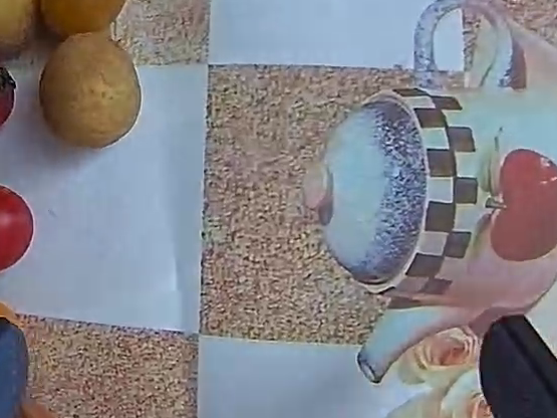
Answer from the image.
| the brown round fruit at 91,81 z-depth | 13.4 centimeters |
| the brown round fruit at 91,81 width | 2.4 centimeters |
